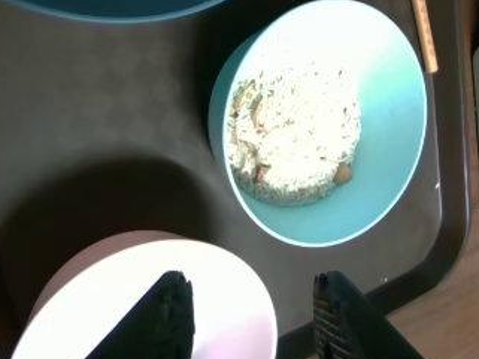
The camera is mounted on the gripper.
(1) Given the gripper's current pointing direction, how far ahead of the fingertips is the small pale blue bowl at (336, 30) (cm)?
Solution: 18 centimeters
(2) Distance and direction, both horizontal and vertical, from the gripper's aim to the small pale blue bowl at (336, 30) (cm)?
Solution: right by 5 centimeters, up by 0 centimeters
